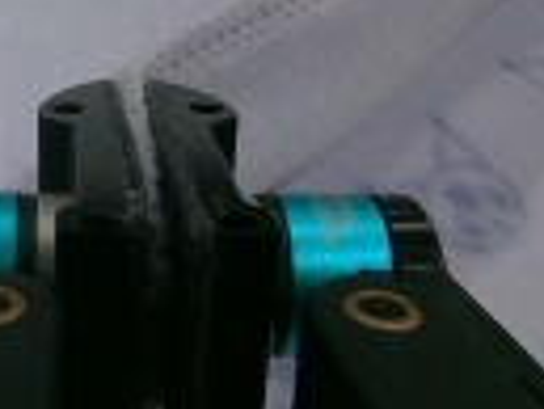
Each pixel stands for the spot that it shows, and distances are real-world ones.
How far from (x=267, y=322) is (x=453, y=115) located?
0.412ft

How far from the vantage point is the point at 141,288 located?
0.084 m

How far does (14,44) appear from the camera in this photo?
15.8 centimetres

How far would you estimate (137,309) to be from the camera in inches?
3.27

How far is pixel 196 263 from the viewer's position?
0.269 feet

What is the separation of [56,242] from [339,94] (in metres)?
0.096

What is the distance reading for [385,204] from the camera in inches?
3.57

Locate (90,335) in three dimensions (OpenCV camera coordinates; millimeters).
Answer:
(-16, 12, 81)

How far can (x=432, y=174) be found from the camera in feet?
0.614

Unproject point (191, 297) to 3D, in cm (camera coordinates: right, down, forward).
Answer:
(-0.7, 0.8, 8.3)

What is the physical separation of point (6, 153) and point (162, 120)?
0.156 feet

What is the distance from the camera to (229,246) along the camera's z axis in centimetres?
7.9

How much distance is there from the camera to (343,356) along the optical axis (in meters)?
0.071

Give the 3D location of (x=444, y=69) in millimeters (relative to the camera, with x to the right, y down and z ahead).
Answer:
(35, -29, 207)

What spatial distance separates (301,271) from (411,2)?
0.104 m

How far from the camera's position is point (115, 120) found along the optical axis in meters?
0.096
